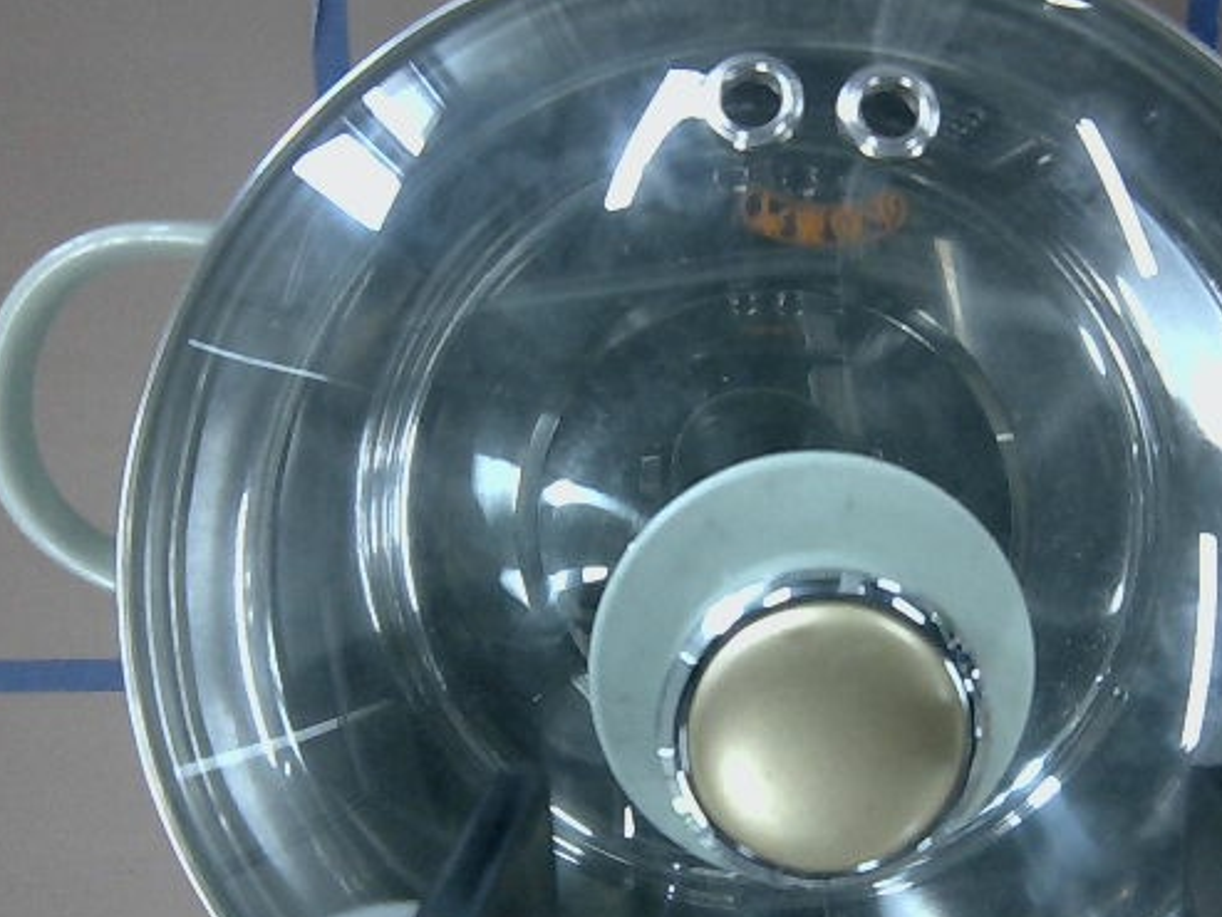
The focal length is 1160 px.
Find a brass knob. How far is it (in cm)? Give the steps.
Pixel: (829, 744)
Edge pixels: (685, 772), (966, 701)
Size in pixels = √((966 − 685)² + (772 − 701)²) = 290 px
Physical size ≈ 3.9 cm
Depth = focal length × physical size / size in pixels = 1160 × 3.9 / 290 = 15.6 cm
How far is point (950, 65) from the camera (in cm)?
19.8
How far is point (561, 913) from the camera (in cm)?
26.1
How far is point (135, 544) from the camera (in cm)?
20.4
